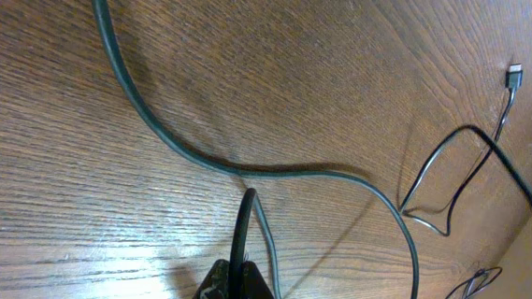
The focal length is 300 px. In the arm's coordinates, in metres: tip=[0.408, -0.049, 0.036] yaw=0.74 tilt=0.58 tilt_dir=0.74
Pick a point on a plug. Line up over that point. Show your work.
Plug: pixel (514, 71)
Going straight down, the gripper lands at: (177, 204)
Error right in the picture ≈ 0.342 m
Error up in the picture ≈ 0.032 m
Picture right, in the arm's axes = (cos(yaw), sin(yaw)) = (cos(0.74), sin(0.74)) = (0.738, 0.674)
Picture up, in the arm's axes = (-sin(yaw), cos(yaw)) = (-0.674, 0.738)
Move = error right * picture right + error up * picture up = 0.342 * (0.738, 0.674) + 0.032 * (-0.674, 0.738) = (0.231, 0.254) m
Target = tip + move = (0.408, -0.049) + (0.231, 0.254) = (0.639, 0.205) m
Distance to move = sqrt(0.231^2 + 0.254^2) = 0.343 m
Lined up before the move (within 0.02 m)? 0.343 >= 0.02, so no
